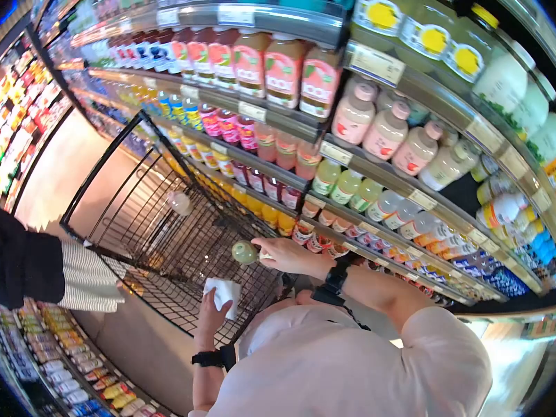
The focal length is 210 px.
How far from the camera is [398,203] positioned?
52.0 centimetres

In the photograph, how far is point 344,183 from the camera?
0.57 m

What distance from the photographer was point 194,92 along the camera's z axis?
0.44 meters

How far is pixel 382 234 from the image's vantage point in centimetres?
63.3

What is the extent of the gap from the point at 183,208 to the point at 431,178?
0.73 metres

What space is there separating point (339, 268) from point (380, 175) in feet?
0.67

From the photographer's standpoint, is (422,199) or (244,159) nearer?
(422,199)

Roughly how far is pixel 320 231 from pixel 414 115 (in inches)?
25.91

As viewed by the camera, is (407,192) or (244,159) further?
(244,159)

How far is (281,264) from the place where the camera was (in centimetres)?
43.0

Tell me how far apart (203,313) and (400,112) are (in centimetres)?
58.0

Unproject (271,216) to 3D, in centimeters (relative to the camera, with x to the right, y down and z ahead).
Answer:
(-3.2, 3.7, 106.4)

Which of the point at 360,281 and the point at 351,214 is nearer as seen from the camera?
the point at 360,281

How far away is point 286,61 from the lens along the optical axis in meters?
0.28

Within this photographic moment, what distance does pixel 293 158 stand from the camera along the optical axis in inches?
22.79

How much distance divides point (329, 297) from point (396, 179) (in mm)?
278

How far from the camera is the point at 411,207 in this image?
1.671 ft

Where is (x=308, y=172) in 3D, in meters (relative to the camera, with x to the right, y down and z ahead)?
(0.087, -0.100, 0.592)

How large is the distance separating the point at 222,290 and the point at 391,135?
24.81 inches

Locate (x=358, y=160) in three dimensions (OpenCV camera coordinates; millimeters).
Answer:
(164, -95, 403)

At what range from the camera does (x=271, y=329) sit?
407 mm
